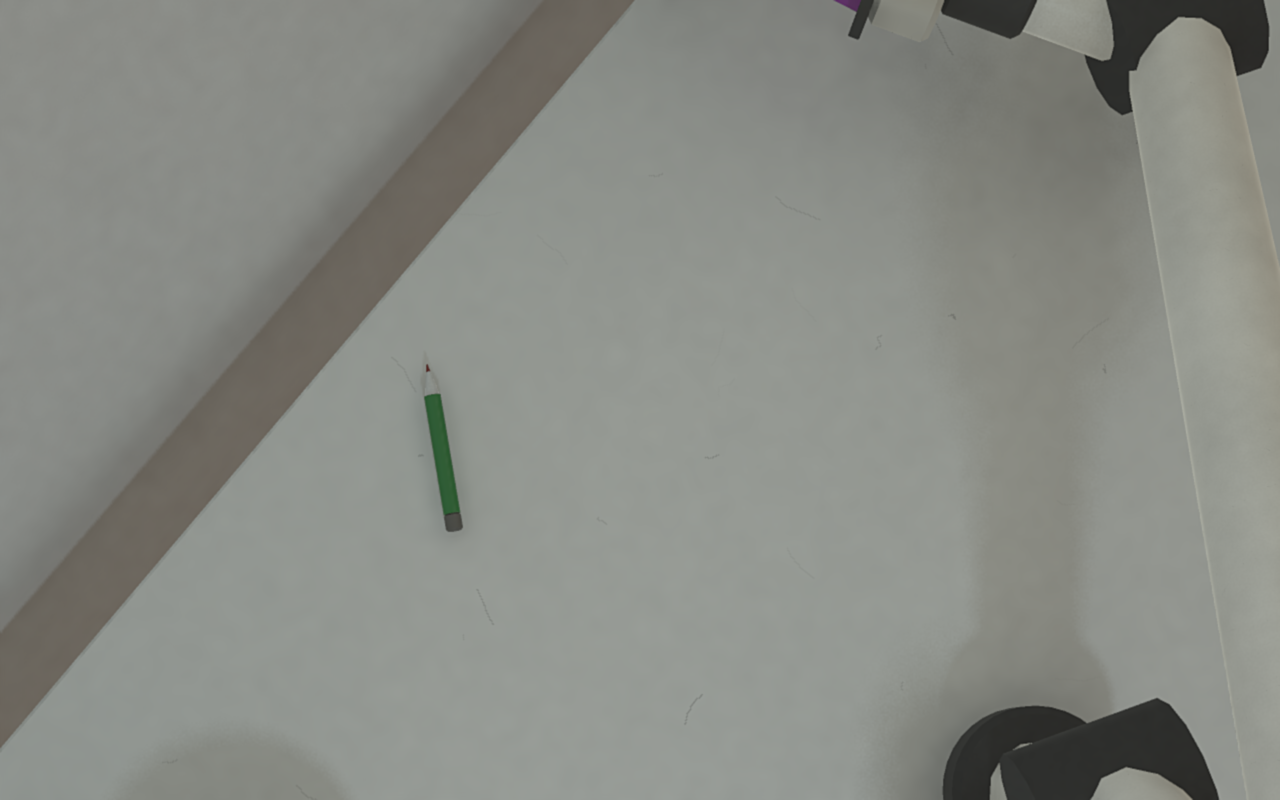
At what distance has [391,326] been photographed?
968 mm

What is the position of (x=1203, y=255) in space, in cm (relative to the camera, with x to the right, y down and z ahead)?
(23.9, -6.1, 78.4)

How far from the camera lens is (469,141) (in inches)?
43.39

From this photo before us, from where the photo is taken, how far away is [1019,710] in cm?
90.2

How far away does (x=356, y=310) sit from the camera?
3.729 ft

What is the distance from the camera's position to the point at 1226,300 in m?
0.76

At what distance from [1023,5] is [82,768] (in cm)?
59.9

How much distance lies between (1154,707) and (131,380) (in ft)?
1.62

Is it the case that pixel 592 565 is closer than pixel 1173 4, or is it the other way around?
pixel 1173 4

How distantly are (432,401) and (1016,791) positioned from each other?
360mm

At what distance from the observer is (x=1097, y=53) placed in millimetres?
914

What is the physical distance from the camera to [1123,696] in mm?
936

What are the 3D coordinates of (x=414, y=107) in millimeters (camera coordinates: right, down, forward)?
(-119, -155, 976)

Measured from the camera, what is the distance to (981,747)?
35.26 inches

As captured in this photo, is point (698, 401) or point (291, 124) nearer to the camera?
point (291, 124)

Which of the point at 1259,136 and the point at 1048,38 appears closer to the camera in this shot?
the point at 1048,38

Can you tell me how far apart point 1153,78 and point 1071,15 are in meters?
0.06

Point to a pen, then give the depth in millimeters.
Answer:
[442, 455], 946 millimeters
